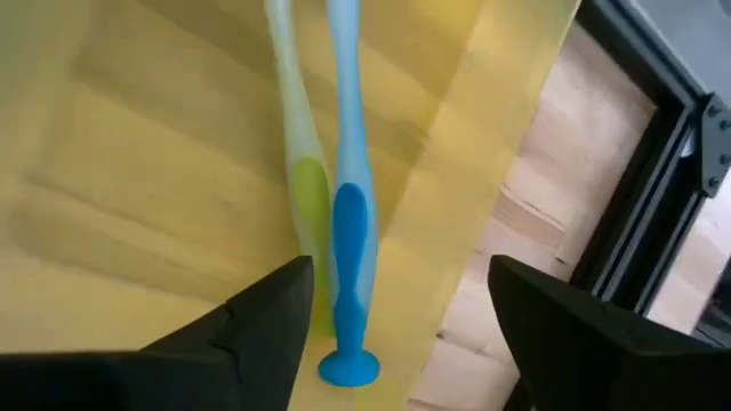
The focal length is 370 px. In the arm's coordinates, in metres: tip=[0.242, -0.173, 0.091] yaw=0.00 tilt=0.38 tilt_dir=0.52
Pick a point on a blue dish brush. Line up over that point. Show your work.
Blue dish brush: at (347, 228)
Spot straight below the gripper: (349, 224)
Offset right in the picture: about -0.001 m
Offset up in the picture: about -0.002 m
Picture right, in the arm's axes = (cos(yaw), sin(yaw)) = (cos(0.00), sin(0.00)) = (1.000, 0.000)
Picture up, in the arm's axes = (-sin(yaw), cos(yaw)) = (0.000, 1.000)
Move = offset right * picture right + offset up * picture up = -0.001 * (1.000, 0.000) + (-0.002) * (0.000, 1.000) = (-0.001, -0.002) m
Target = tip + move = (0.242, -0.173) + (-0.001, -0.002) = (0.241, -0.175) m
Distance to move = sqrt((-0.001)^2 + (-0.002)^2) = 0.002 m
Already lined up (within 0.02 m)? 0.002 < 0.02, so yes
